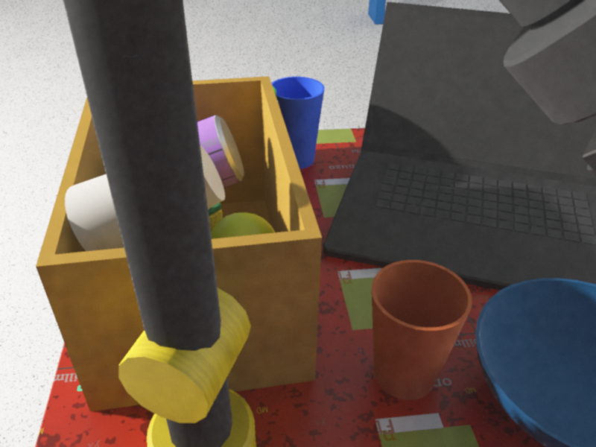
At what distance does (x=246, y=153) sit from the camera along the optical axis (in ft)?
2.244

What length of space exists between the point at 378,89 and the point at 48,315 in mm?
1115

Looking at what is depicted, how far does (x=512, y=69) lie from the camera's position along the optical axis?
181 millimetres

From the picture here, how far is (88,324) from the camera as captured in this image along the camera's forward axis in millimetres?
418

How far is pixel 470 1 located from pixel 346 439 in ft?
12.889

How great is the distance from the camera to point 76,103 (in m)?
2.482

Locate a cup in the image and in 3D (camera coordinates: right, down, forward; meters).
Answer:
(420, 305), at (0.112, 0.074, 0.503)

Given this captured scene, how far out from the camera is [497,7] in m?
3.689

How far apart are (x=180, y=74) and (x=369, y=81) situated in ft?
8.433

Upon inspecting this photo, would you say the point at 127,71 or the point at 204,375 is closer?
the point at 127,71

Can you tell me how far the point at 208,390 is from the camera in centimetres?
34.2

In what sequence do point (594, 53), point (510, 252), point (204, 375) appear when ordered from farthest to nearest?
point (510, 252), point (204, 375), point (594, 53)

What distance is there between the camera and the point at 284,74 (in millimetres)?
2760

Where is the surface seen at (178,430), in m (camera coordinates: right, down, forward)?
(-0.086, 0.149, 0.397)

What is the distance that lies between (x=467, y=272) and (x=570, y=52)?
1.549 ft

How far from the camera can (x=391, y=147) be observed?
0.808 m

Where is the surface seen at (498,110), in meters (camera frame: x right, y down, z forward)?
(0.281, -0.158, 0.773)

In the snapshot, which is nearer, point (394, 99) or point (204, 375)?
point (204, 375)
